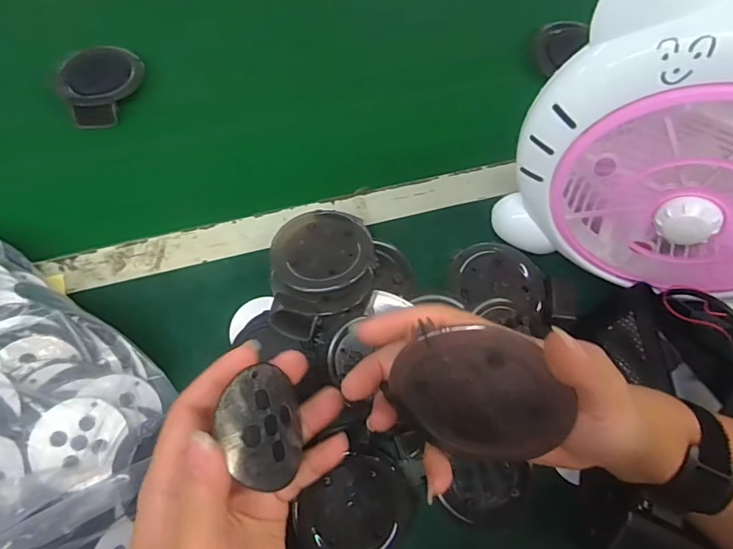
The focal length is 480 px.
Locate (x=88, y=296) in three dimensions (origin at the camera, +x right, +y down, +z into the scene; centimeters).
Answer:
(-23.8, 1.9, 41.9)

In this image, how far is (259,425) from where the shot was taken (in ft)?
0.79

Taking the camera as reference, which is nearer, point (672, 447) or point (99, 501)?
point (672, 447)

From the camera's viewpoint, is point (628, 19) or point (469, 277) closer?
point (628, 19)

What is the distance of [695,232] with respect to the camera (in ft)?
1.10

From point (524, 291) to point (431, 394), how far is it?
222mm

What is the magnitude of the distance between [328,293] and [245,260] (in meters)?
0.09

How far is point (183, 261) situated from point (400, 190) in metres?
0.22

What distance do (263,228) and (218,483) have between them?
0.967 ft

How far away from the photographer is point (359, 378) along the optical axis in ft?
0.88

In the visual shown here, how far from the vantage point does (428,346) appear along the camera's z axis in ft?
0.76

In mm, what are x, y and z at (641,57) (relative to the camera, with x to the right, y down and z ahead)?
(169, -133, 297)

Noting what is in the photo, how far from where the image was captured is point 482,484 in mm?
393

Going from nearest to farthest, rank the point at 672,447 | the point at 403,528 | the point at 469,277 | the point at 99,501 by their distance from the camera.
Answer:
1. the point at 672,447
2. the point at 99,501
3. the point at 403,528
4. the point at 469,277

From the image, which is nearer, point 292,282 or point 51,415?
point 51,415

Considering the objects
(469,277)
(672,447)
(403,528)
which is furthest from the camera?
(469,277)

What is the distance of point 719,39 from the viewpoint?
27.2 cm

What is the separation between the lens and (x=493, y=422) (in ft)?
0.83

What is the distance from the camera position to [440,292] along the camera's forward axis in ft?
1.42

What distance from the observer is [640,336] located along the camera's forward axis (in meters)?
0.38

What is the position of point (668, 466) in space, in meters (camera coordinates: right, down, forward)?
(0.172, 0.109, 0.271)

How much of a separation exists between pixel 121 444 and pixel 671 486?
361mm
